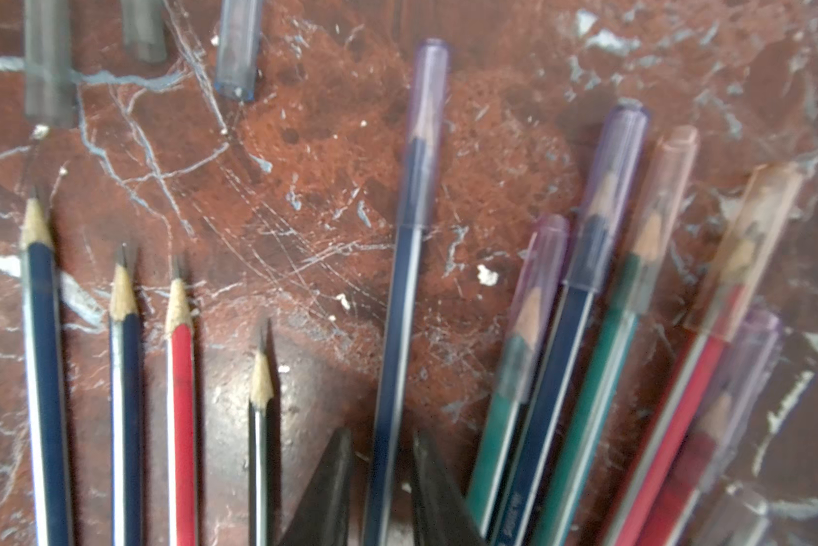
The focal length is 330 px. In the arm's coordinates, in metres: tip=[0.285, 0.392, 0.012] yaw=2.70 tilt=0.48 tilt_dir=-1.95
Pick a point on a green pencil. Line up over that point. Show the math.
Green pencil: pixel (662, 192)
Where the gripper would land: (381, 442)
Error right in the picture ≈ 0.075 m
Error up in the picture ≈ 0.066 m
Picture right, in the arm's axes = (cos(yaw), sin(yaw)) = (cos(2.70), sin(2.70)) = (-0.904, 0.427)
Picture up, in the arm's axes = (-sin(yaw), cos(yaw)) = (-0.427, -0.904)
Move = error right × picture right + error up × picture up = 0.075 × (-0.904, 0.427) + 0.066 × (-0.427, -0.904) = (-0.096, -0.028) m
Goal = tip + move = (0.285, 0.392) + (-0.096, -0.028) = (0.189, 0.364) m
Length of the move = √((-0.096)² + (-0.028)²) = 0.100 m
Lined up already (within 0.02 m)? 0.100 ≥ 0.02, so no
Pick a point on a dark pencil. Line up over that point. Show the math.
Dark pencil: pixel (37, 260)
Where the gripper would land: (381, 442)
Error right in the picture ≈ -0.097 m
Error up in the picture ≈ 0.049 m
Picture right, in the arm's axes = (cos(yaw), sin(yaw)) = (cos(2.70), sin(2.70)) = (-0.904, 0.427)
Picture up, in the arm's axes = (-sin(yaw), cos(yaw)) = (-0.427, -0.904)
Move = error right × picture right + error up × picture up = -0.097 × (-0.904, 0.427) + 0.049 × (-0.427, -0.904) = (0.067, -0.086) m
Goal = tip + move = (0.285, 0.392) + (0.067, -0.086) = (0.352, 0.306) m
Length of the move = √(0.067² + (-0.086)²) = 0.109 m
Lined up already (within 0.02 m)? 0.109 ≥ 0.02, so no
